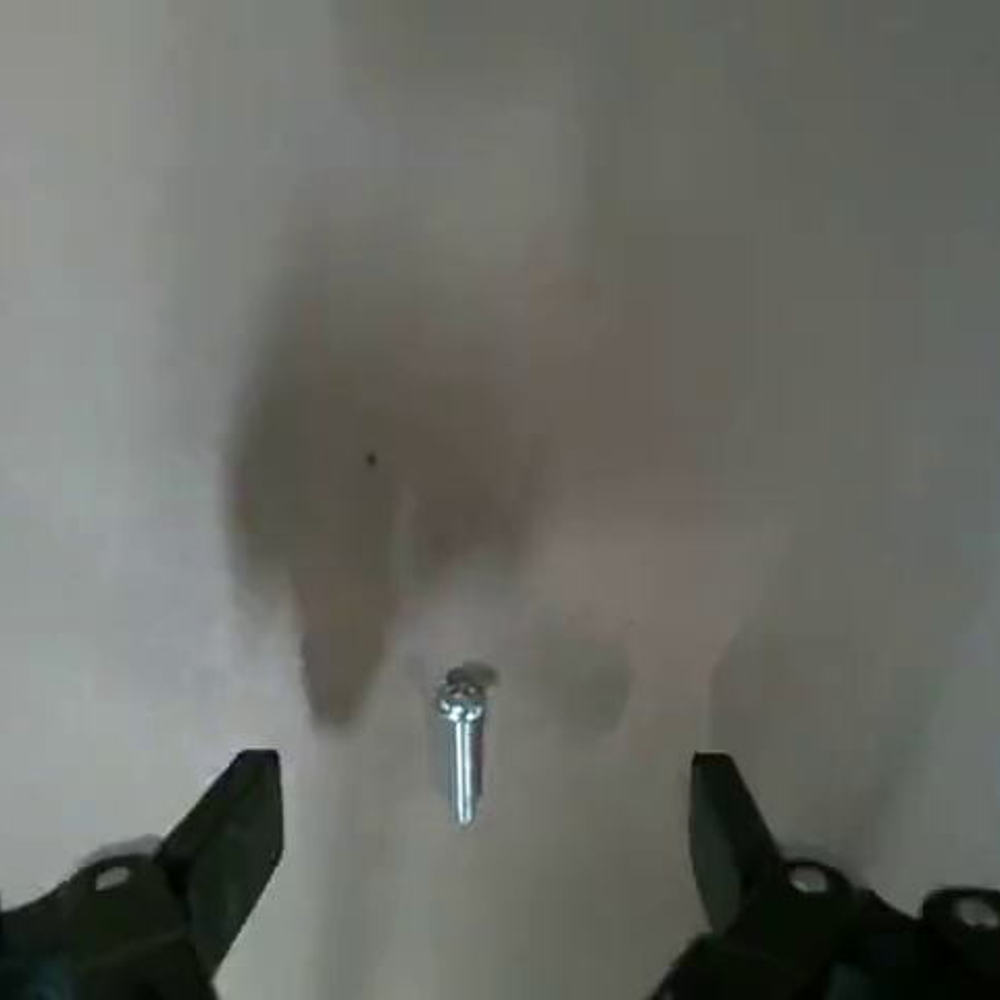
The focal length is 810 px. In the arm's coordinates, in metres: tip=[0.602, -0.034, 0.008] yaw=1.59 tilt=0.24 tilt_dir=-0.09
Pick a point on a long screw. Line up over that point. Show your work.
Long screw: pixel (463, 740)
Spot straight below the gripper: (494, 743)
Error right in the picture ~ -0.006 m
Error up in the picture ~ 0.004 m
Picture right, in the arm's axes = (cos(yaw), sin(yaw)) = (cos(1.59), sin(1.59)) = (-0.019, 1.000)
Picture up, in the arm's axes = (-sin(yaw), cos(yaw)) = (-1.000, -0.019)
Move = error right * picture right + error up * picture up = -0.006 * (-0.019, 1.000) + 0.004 * (-1.000, -0.019) = (-0.004, -0.006) m
New position = tip + move = (0.602, -0.034) + (-0.004, -0.006) = (0.598, -0.040) m
Length of the move = sqrt((-0.004)**2 + (-0.006)**2) = 0.007 m
Lined up already (within 0.02 m)? 0.007 < 0.02, so yes
